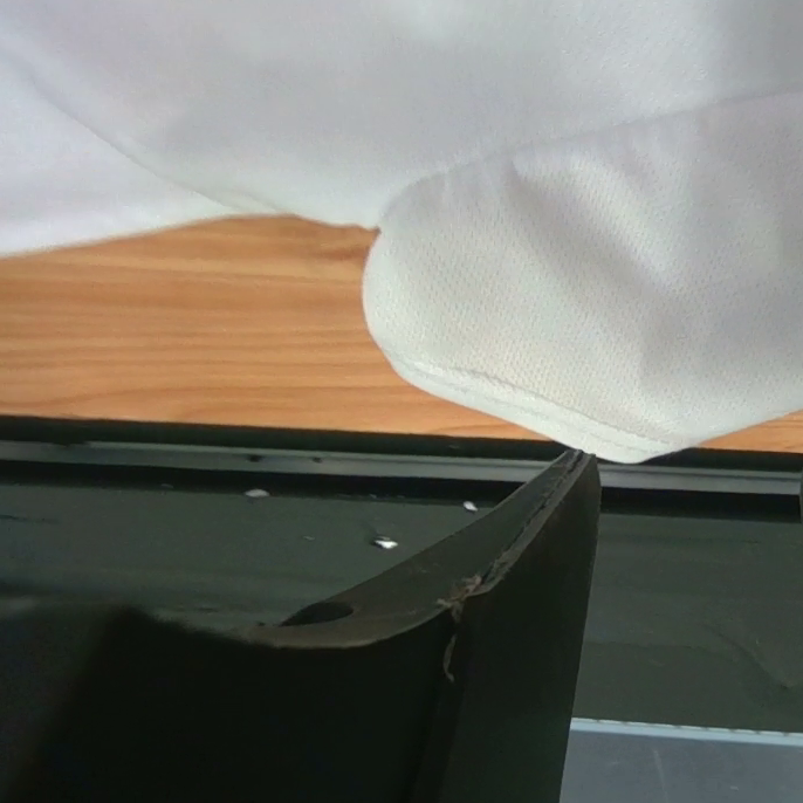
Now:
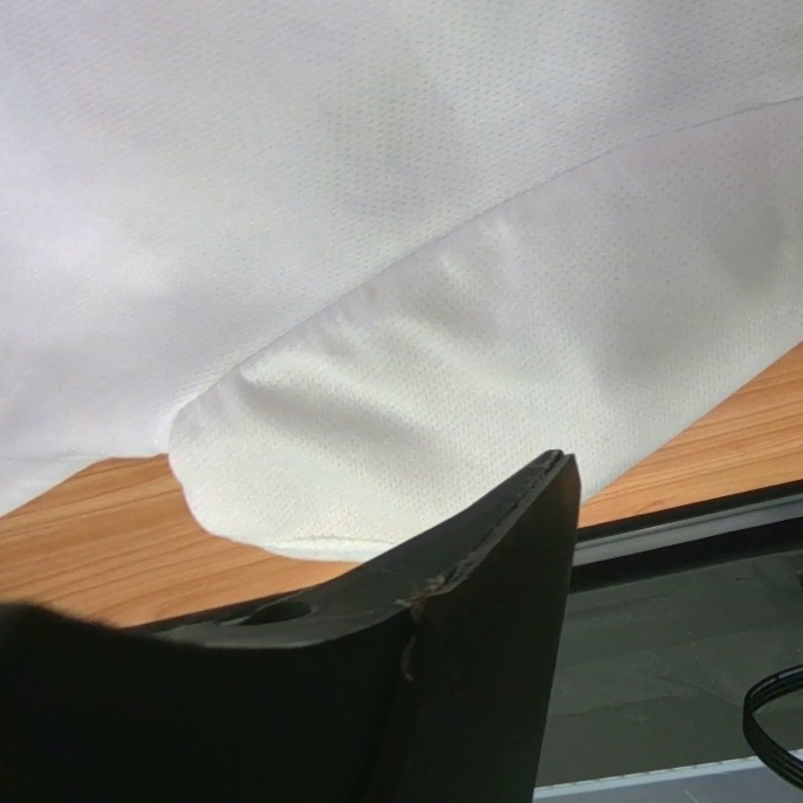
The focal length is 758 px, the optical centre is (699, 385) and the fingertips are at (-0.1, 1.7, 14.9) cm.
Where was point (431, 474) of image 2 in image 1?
[647, 339]
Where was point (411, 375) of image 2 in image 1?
[693, 225]
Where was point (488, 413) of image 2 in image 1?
[742, 293]
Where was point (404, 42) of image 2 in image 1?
out of view
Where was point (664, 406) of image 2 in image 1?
out of view
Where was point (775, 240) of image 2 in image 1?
out of view
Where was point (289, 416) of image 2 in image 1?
[543, 226]
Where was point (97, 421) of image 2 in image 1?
[308, 164]
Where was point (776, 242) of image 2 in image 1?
out of view
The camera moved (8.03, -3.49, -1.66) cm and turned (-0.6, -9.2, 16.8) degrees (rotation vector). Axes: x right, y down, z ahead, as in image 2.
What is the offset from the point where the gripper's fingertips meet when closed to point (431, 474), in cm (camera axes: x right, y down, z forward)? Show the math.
Same point in image 1: (647, 339)
Lens distortion: small
With the camera's turn undone = (647, 339) rotated by (0.6, 9.2, -16.8) degrees = (755, 330)
Parallax in x = 755 - 431 = 324 px
Pixels from centre = 755 - 699 = 56 px
Depth = (focal length * move right - pixels from centre * move ahead) / parallax = (758 * 8.03 - 56 * (-1.66)) / 324 = (6086.74 - (-92.96)) / 324 = 6179.7 / 324 = 19.1 cm
Right of the camera = (x - centre x) * depth / focal length = (431 - 699) * 19.1 / 758 = -6.8 cm
Down from the camera = (y - centre y) * depth / focal length = (474 - 385) * 19.1 / 758 = 2.2 cm
From the fingertips = (right, down, depth) - fingertips = (-6.8, 2.2, 19.1) - (-0.1, 1.7, 14.9) = (-6.7, 0.5, 4.2) cm
Would the fingertips close on that exact spot? no
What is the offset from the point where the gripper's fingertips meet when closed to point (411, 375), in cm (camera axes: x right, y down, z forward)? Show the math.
Same point in image 1: (693, 225)
Lens distortion: small
With the camera's turn undone = (693, 225) rotated by (0.6, 9.2, -16.8) degrees = (766, 207)
Parallax in x = 766 - 411 = 355 px
Pixels from centre = 766 - 699 = 67 px
Depth = (focal length * move right - pixels from centre * move ahead) / parallax = (758 * 8.03 - 67 * (-1.66)) / 355 = (6086.74 - (-111.22)) / 355 = 6197.96 / 355 = 17.5 cm
Right of the camera = (x - centre x) * depth / focal length = (411 - 699) * 17.5 / 758 = -6.6 cm
Down from the camera = (y - centre y) * depth / focal length = (375 - 385) * 17.5 / 758 = -0.2 cm
From the fingertips = (right, down, depth) - fingertips = (-6.6, -0.2, 17.5) - (-0.1, 1.7, 14.9) = (-6.5, -1.9, 2.6) cm
Would the fingertips close on that exact spot? no
